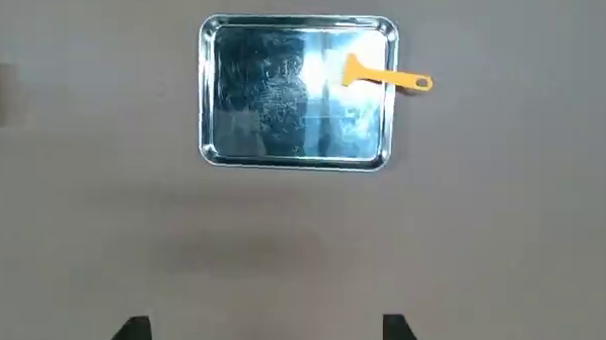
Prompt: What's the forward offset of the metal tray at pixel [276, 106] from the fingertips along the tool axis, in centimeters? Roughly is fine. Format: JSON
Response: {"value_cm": 41}

